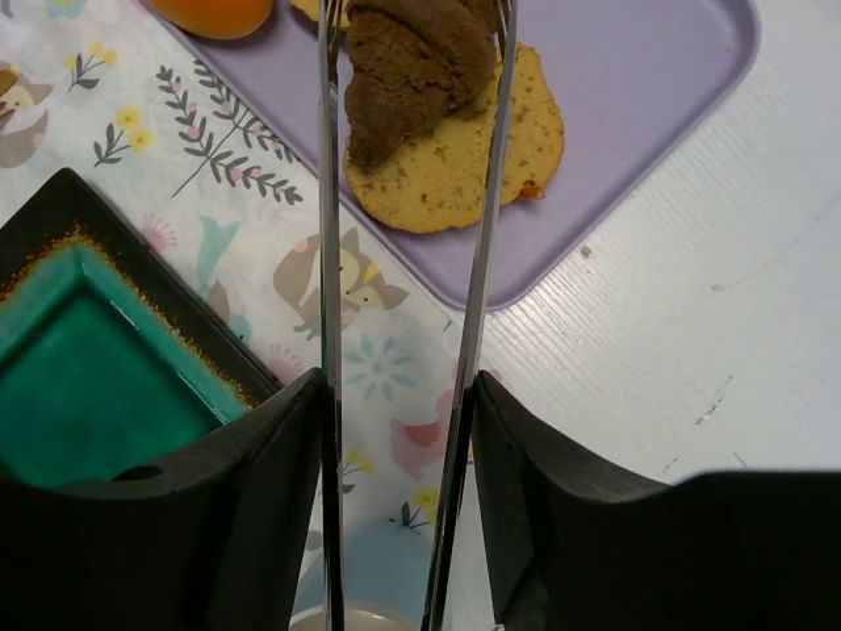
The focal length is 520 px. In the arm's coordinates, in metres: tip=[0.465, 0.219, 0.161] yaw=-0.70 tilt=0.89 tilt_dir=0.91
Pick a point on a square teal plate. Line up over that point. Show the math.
Square teal plate: pixel (121, 368)
Spot straight below the gripper: (423, 354)
Gap right in the image ~ -0.173 m
Gap up in the image ~ -0.009 m
Image right, in the arm's axes = (cos(yaw), sin(yaw)) = (cos(-0.70), sin(-0.70)) = (0.765, -0.644)
Image up, in the arm's axes = (-sin(yaw), cos(yaw)) = (0.644, 0.765)
Move = gap right * image right + gap up * image up = -0.173 * (0.765, -0.644) + (-0.009) * (0.644, 0.765) = (-0.138, 0.105) m
Goal = tip + move = (0.465, 0.219) + (-0.138, 0.105) = (0.327, 0.324) m
Distance to move = sqrt((-0.138)**2 + 0.105**2) = 0.173 m
Lined up before the move (within 0.02 m)? 0.173 >= 0.02, so no
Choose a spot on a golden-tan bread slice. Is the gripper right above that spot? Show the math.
Golden-tan bread slice: pixel (427, 189)
Spot straight below the gripper: (423, 354)
Gap right in the image ~ 0.003 m
Gap up in the image ~ 0.085 m
Image right, in the arm's axes = (cos(yaw), sin(yaw)) = (cos(-0.70), sin(-0.70)) = (0.765, -0.644)
Image up, in the arm's axes = (-sin(yaw), cos(yaw)) = (0.644, 0.765)
Move = gap right * image right + gap up * image up = 0.003 * (0.765, -0.644) + 0.085 * (0.644, 0.765) = (0.057, 0.063) m
Goal = tip + move = (0.465, 0.219) + (0.057, 0.063) = (0.522, 0.282) m
Distance to move = sqrt(0.057**2 + 0.063**2) = 0.085 m
Lined up (within 0.02 m)? 0.085 >= 0.02, so no
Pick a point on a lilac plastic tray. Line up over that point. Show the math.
Lilac plastic tray: pixel (637, 69)
Spot straight below the gripper: (423, 354)
Gap right in the image ~ 0.115 m
Gap up in the image ~ 0.155 m
Image right, in the arm's axes = (cos(yaw), sin(yaw)) = (cos(-0.70), sin(-0.70)) = (0.765, -0.644)
Image up, in the arm's axes = (-sin(yaw), cos(yaw)) = (0.644, 0.765)
Move = gap right * image right + gap up * image up = 0.115 * (0.765, -0.644) + 0.155 * (0.644, 0.765) = (0.188, 0.045) m
Goal = tip + move = (0.465, 0.219) + (0.188, 0.045) = (0.653, 0.264) m
Distance to move = sqrt(0.188**2 + 0.045**2) = 0.193 m
Lined up before the move (within 0.02 m)? 0.193 >= 0.02, so no
